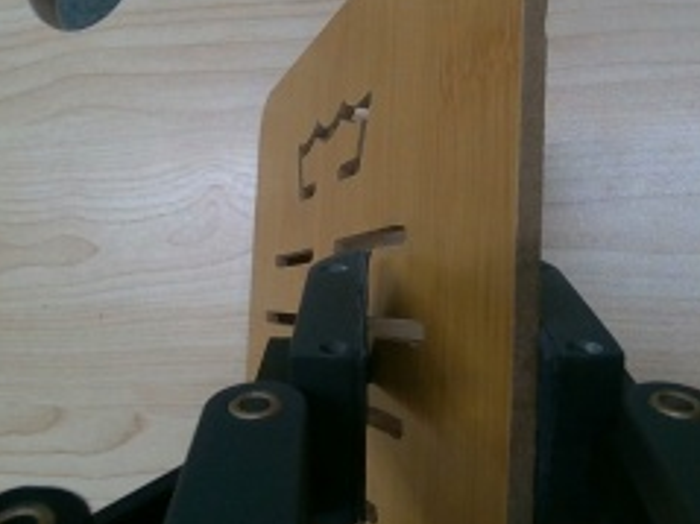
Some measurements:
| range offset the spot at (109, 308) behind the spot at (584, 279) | 4.7 cm |
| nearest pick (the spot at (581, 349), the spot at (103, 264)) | the spot at (581, 349) |
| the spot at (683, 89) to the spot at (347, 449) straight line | 14.6 cm |
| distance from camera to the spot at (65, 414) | 22.3 cm |
